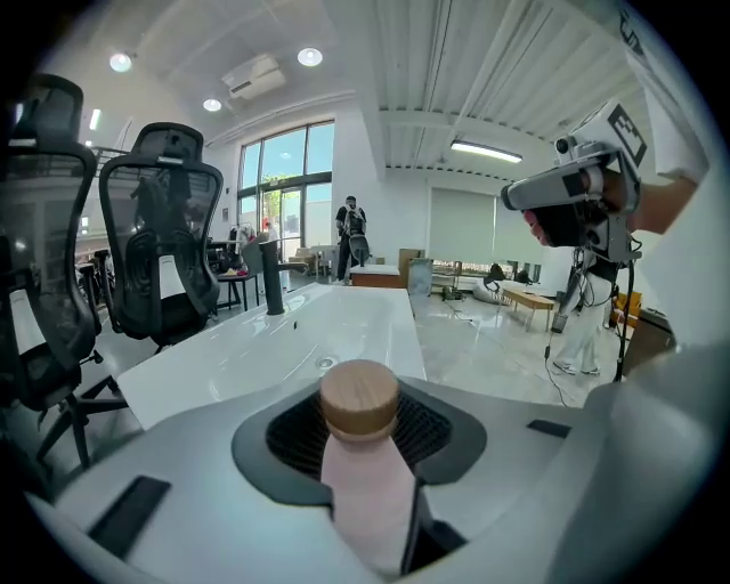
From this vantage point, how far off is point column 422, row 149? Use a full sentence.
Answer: In this image, the depth of point column 422, row 149 is roughly 245.8 centimetres.
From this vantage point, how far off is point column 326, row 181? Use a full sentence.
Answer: In this image, the depth of point column 326, row 181 is roughly 376.9 centimetres.
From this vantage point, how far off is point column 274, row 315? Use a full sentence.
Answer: In this image, the depth of point column 274, row 315 is roughly 40.4 centimetres.
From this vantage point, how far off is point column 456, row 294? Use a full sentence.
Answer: In this image, the depth of point column 456, row 294 is roughly 323.5 centimetres.
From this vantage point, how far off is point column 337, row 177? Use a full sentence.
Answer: In this image, the depth of point column 337, row 177 is roughly 357.1 centimetres.
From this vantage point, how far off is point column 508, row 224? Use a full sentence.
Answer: In this image, the depth of point column 508, row 224 is roughly 325.3 centimetres.
